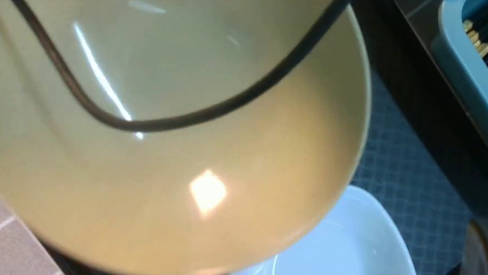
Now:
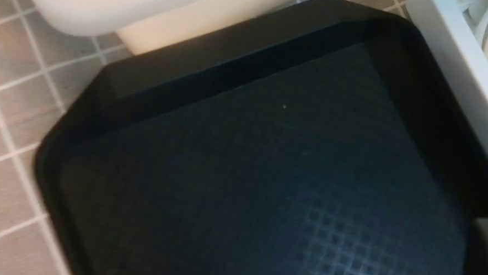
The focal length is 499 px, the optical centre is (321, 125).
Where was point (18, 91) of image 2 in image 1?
out of view
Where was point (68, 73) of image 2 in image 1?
out of view
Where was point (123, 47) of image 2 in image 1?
out of view
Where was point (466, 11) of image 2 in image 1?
out of view
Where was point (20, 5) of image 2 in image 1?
out of view
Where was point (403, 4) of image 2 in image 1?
out of view
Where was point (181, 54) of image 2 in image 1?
out of view
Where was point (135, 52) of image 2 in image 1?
out of view
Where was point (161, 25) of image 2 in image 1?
out of view
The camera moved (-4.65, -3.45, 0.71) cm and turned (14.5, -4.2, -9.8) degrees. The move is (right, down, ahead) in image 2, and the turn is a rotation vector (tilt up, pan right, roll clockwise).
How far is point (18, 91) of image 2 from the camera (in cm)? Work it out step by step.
Same point in image 1: out of view, so can't triangulate
Estimated depth ≈ 35.1 cm
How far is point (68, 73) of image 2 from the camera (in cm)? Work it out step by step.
Same point in image 1: out of view, so can't triangulate
Estimated depth ≈ 36.1 cm
